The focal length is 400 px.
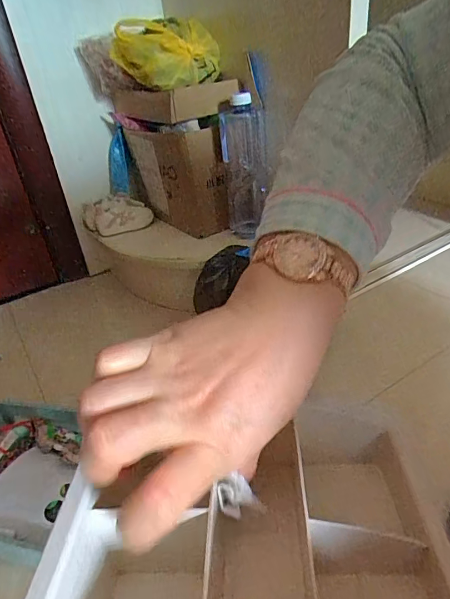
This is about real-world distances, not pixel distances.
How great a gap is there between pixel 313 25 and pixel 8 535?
0.746 meters

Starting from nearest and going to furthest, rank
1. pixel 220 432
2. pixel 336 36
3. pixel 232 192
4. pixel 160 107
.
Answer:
pixel 220 432 → pixel 336 36 → pixel 232 192 → pixel 160 107

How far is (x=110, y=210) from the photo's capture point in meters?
0.961

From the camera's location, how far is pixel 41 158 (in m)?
1.028

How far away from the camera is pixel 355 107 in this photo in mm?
261

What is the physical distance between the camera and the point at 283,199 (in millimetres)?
249

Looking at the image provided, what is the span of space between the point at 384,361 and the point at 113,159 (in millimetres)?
780

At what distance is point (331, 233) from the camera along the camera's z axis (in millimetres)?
229

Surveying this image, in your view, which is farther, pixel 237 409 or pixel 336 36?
pixel 336 36

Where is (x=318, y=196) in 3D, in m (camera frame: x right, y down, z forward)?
(0.055, -0.062, 0.240)

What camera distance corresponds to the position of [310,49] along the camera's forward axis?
1.967 feet

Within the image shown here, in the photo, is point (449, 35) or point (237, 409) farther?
point (449, 35)

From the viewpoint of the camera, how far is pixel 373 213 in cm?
25.0

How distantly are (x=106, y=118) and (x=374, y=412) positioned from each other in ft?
2.964

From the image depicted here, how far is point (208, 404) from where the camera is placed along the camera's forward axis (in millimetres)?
198

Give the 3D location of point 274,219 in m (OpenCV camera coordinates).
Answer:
(0.030, -0.049, 0.247)

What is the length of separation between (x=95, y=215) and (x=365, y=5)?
689mm

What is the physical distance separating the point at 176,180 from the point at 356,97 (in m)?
0.633

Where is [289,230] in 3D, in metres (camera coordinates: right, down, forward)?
(0.038, -0.040, 0.235)

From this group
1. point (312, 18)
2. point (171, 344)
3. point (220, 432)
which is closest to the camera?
point (220, 432)

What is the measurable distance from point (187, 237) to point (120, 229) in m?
0.168

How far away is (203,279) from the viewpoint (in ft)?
2.367

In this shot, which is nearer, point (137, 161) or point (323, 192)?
point (323, 192)
